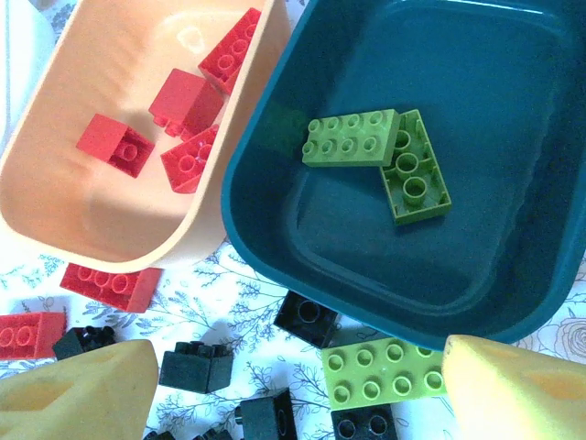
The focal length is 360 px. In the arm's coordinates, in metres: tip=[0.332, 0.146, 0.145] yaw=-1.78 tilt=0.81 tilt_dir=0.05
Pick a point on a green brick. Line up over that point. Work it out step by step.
Green brick: pixel (389, 370)
Going straight down, the gripper lands at: (352, 349)
Error right in the image ≈ 0.018 m
Error up in the image ≈ -0.012 m
Image right, in the arm's axes = (cos(yaw), sin(yaw)) = (cos(-1.78), sin(-1.78)) = (-0.208, -0.978)
Image up, in the arm's axes = (-sin(yaw), cos(yaw)) = (0.978, -0.208)
Move = error right × image right + error up × image up = 0.018 × (-0.208, -0.978) + (-0.012) × (0.978, -0.208) = (-0.015, -0.015) m
Target = tip + move = (0.332, 0.146) + (-0.015, -0.015) = (0.317, 0.131) m
Length of the move = √((-0.015)² + (-0.015)²) = 0.021 m
Lined up before moving (within 0.02 m)? 0.021 ≥ 0.02, so no
